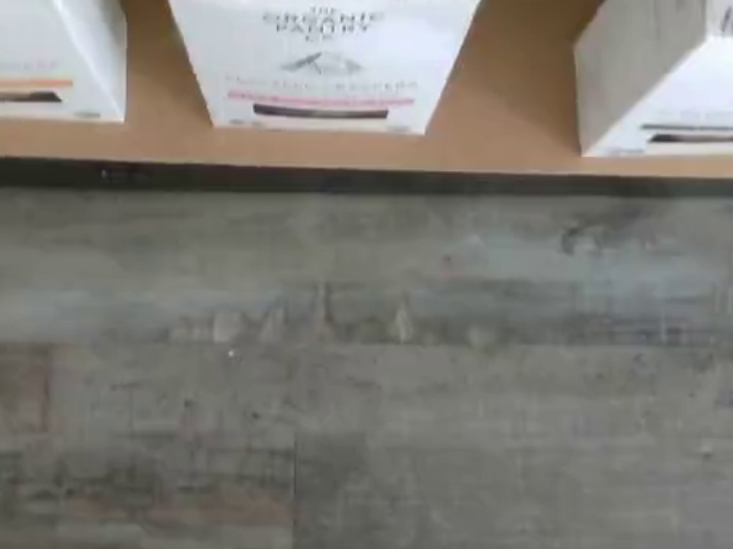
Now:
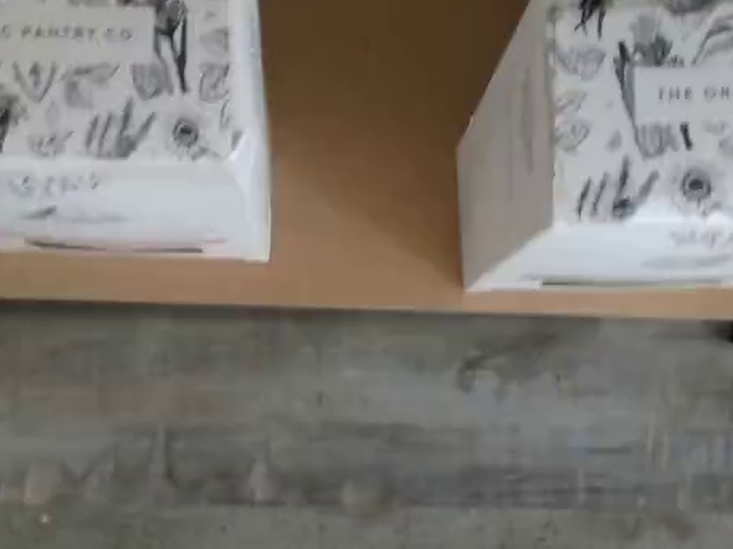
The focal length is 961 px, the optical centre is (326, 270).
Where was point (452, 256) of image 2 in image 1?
[569, 134]
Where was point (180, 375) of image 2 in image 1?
[335, 241]
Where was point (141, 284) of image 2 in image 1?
[324, 152]
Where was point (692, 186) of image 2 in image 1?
out of view
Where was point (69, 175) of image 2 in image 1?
[356, 15]
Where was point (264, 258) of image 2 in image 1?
[422, 131]
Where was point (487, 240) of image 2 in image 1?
[617, 96]
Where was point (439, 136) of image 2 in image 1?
[558, 36]
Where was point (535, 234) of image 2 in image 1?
[688, 51]
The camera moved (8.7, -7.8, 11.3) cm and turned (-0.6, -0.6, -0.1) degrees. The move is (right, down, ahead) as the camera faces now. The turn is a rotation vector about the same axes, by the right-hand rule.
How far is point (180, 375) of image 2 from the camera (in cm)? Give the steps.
Match in image 1: (335, 241)
Lens distortion: small
With the camera's turn undone = (335, 241) rotated by (0.6, 0.6, 0.1) degrees = (345, 231)
Disparity in x = 345 - 180 = 165 px
Pixels from centre = 345 - 326 = 19 px
Depth = (focal length × move right - pixels from centre × move ahead) / disparity = (961 × 8.7 - 19 × 11.3) / 165 = (8360.7 - 214.7) / 165 = 8146 / 165 = 49.4 cm
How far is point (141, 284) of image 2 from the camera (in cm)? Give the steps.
Match in image 1: (324, 152)
Lens distortion: small
With the camera's turn undone = (324, 152) rotated by (0.6, 0.6, 0.1) degrees = (334, 142)
Disparity in x = 334 - 141 = 193 px
Pixels from centre = 334 - 326 = 8 px
Depth = (focal length × move right - pixels from centre × move ahead) / disparity = (961 × 8.7 - 8 × 11.3) / 193 = (8360.7 - 90.4) / 193 = 8270.3 / 193 = 42.9 cm
